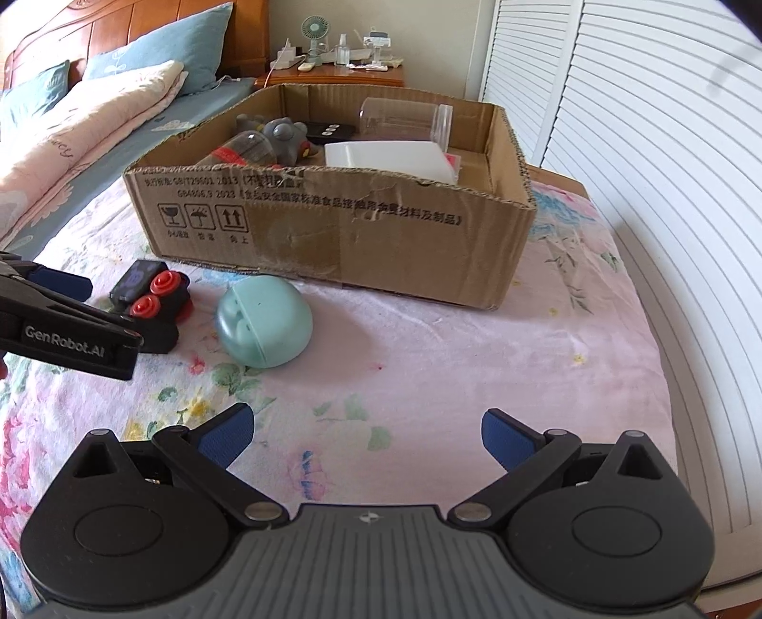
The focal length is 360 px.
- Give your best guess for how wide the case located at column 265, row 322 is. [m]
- about 0.051m
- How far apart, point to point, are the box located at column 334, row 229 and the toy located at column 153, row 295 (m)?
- about 0.109m
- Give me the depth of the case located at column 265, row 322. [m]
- about 0.173m
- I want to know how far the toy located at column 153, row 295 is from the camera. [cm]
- about 17.4cm
